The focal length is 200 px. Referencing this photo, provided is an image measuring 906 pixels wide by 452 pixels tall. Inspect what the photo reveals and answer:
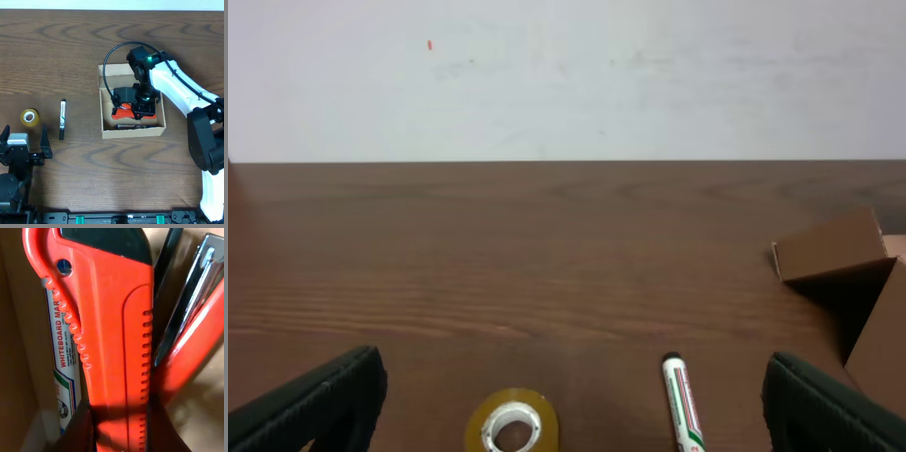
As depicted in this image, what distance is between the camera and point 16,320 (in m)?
0.127

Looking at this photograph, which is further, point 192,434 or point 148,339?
point 192,434

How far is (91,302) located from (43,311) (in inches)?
2.71

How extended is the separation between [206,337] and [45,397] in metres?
0.111

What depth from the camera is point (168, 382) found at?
0.302 ft

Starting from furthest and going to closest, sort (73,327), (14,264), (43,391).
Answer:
(43,391), (14,264), (73,327)

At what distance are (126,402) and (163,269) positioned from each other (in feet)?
0.204

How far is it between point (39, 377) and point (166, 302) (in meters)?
0.095

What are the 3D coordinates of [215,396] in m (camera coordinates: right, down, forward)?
(0.060, 0.033, 0.116)

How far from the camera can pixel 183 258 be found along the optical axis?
0.315 ft

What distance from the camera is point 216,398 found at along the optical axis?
11.6 centimetres

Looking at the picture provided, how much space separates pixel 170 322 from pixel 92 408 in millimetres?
51

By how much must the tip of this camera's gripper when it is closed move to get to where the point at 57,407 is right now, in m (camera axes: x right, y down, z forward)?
(-0.040, 0.012, 0.046)

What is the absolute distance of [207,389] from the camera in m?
0.115

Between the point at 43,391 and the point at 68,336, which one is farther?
the point at 43,391

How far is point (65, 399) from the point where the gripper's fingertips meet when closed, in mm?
41

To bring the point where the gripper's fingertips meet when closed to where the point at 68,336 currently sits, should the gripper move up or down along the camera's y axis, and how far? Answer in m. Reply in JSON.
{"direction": "up", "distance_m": 0.037}

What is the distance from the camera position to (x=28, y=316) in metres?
0.123

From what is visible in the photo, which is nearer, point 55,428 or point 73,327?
point 73,327

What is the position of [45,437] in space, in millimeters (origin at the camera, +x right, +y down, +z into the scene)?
(-50, 73, 152)

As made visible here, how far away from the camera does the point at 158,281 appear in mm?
96

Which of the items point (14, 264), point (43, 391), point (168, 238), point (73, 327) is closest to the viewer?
point (73, 327)

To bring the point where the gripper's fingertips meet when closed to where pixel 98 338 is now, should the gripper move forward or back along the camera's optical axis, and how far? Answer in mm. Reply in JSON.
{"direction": "back", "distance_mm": 30}

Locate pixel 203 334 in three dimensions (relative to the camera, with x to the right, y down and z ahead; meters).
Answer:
(0.039, -0.002, 0.085)

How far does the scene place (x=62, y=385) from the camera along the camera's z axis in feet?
0.390

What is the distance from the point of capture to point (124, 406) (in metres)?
0.076

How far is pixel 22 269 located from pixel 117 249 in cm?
8.0
